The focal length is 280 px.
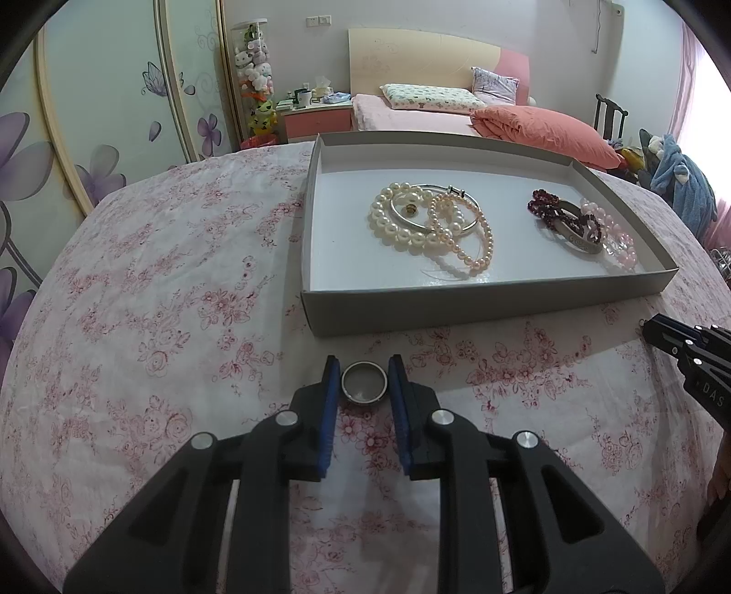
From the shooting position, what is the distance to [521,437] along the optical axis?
0.065 m

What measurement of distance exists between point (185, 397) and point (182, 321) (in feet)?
0.166

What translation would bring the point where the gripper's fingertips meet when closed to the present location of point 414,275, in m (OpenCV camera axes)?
(0.030, -0.048, 0.034)

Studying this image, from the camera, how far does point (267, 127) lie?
5.337 feet

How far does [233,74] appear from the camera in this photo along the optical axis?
133.1 centimetres

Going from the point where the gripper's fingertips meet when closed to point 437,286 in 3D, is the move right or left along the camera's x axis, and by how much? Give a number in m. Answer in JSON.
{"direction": "right", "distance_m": 0.031}

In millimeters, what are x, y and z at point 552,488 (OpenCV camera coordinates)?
(50, 50, 48)

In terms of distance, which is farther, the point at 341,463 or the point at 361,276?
the point at 361,276

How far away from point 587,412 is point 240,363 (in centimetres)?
18.7

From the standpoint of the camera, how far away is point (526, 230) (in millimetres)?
198

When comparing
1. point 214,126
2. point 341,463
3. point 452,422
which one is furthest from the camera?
point 214,126

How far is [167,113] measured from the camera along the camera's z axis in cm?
84.5

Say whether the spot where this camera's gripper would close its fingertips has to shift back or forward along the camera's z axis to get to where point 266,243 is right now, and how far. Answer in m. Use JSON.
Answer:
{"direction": "forward", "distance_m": 0.057}

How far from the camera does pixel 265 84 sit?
1413 mm

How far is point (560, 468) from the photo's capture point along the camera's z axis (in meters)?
0.051

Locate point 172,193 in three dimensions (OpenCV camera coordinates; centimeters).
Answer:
(-22.5, -12.3, 25.6)

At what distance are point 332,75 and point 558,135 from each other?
1.580 meters

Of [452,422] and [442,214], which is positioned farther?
[442,214]

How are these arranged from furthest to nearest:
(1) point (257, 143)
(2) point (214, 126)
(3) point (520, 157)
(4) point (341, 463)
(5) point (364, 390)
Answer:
1. (1) point (257, 143)
2. (2) point (214, 126)
3. (3) point (520, 157)
4. (5) point (364, 390)
5. (4) point (341, 463)

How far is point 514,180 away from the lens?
0.839 ft

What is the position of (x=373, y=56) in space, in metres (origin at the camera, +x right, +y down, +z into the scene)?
(0.067, -1.701, 1.434)

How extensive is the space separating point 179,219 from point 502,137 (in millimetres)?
1356

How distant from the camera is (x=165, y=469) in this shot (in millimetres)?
50

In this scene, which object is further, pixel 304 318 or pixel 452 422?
pixel 304 318

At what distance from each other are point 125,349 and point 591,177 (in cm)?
48.5

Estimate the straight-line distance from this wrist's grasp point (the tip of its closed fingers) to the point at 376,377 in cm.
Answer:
0.8

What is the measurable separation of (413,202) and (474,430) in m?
0.179
